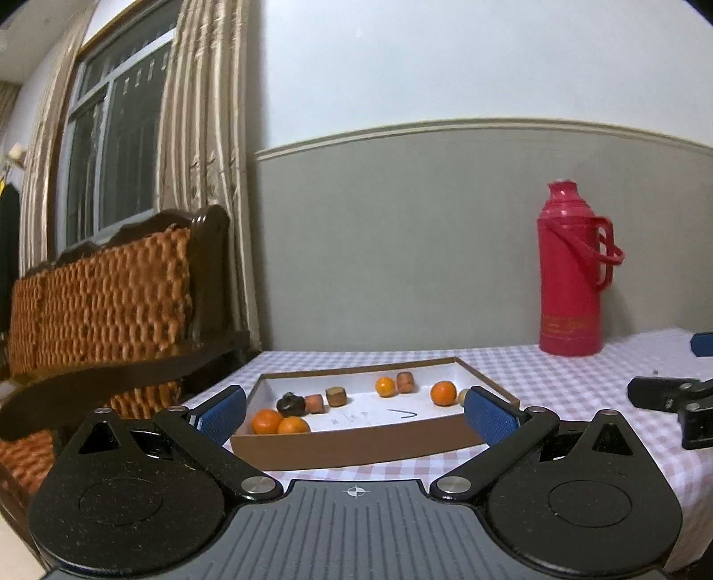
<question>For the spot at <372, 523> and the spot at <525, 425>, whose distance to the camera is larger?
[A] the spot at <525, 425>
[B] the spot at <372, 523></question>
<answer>[A] the spot at <525, 425></answer>
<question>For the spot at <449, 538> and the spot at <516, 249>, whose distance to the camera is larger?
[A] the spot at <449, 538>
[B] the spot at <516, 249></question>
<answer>[B] the spot at <516, 249></answer>
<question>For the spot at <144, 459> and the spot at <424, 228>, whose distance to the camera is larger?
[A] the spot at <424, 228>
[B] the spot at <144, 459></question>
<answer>[A] the spot at <424, 228></answer>
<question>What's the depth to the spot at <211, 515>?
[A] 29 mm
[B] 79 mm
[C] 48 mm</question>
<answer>[C] 48 mm</answer>
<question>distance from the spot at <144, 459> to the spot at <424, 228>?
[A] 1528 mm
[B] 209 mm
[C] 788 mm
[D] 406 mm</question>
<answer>[C] 788 mm</answer>
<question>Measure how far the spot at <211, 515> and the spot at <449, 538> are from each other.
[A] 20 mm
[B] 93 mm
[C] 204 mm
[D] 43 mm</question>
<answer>[D] 43 mm</answer>
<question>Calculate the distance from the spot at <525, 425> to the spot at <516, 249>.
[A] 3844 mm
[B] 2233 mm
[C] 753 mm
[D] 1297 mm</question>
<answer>[C] 753 mm</answer>
